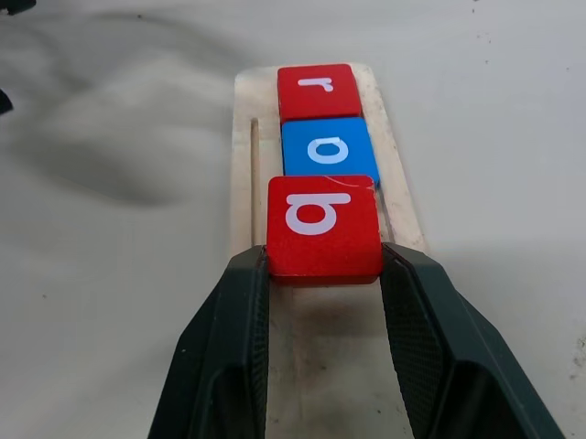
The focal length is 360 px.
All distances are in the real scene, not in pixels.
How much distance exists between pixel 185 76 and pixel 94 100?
0.043m

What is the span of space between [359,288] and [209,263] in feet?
0.161

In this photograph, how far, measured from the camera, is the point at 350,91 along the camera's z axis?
0.145 m

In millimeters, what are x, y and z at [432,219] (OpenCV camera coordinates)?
(50, 0, 126)

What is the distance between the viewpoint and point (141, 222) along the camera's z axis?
0.129m

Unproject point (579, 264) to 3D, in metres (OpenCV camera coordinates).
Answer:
(0.094, 0.015, 0.116)

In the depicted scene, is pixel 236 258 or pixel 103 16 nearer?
pixel 236 258

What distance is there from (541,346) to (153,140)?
0.508ft

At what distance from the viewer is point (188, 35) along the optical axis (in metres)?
0.189

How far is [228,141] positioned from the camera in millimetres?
149

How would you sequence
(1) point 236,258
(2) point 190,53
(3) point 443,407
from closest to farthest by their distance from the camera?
(3) point 443,407
(1) point 236,258
(2) point 190,53

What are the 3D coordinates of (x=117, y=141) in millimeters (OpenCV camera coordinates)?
(-72, -33, 151)

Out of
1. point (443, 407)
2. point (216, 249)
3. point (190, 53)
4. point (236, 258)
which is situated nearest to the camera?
point (443, 407)

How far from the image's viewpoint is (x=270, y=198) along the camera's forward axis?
0.350 feet

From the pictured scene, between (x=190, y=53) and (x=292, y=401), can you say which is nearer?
(x=292, y=401)

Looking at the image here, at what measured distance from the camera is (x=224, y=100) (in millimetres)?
162

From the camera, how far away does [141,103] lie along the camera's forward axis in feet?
0.533

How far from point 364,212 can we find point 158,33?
0.525 ft

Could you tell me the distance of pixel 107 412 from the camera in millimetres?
97

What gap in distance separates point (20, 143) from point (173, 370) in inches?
5.67

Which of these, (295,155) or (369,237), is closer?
(369,237)

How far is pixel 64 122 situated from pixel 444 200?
0.162m

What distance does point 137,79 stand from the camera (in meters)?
0.172
